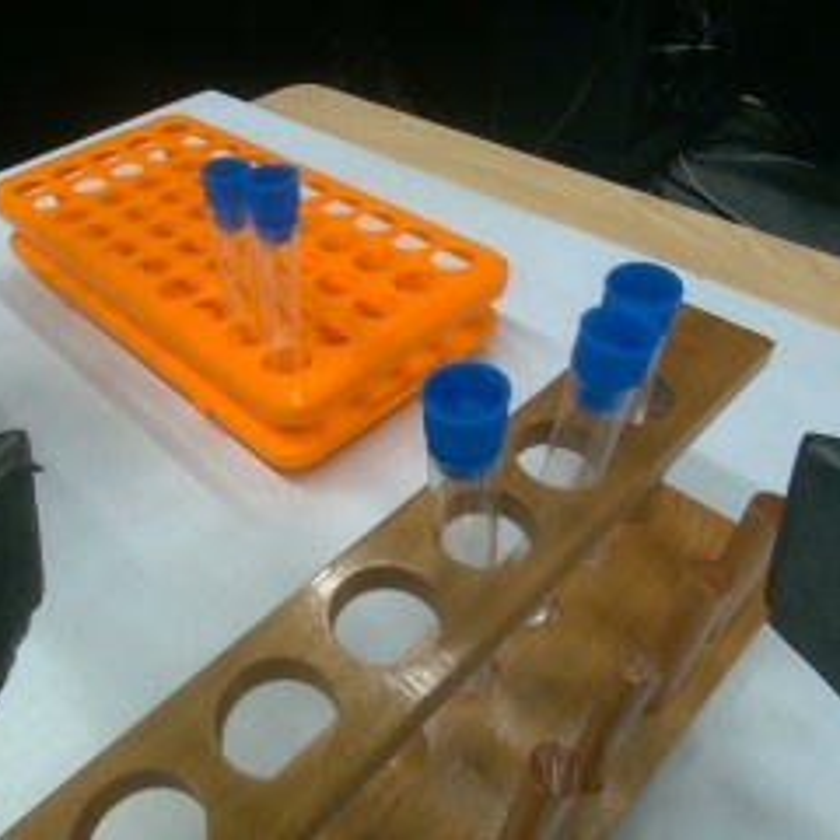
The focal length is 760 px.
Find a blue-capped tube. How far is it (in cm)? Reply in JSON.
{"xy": [617, 334], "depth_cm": 15.8}
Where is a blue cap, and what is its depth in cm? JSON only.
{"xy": [467, 390], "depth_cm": 14.1}
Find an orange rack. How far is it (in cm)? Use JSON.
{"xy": [99, 208], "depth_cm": 36.5}
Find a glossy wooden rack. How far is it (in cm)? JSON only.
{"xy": [554, 680], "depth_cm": 21.2}
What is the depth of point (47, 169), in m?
0.398
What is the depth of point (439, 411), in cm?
14.1
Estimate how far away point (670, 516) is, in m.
0.251
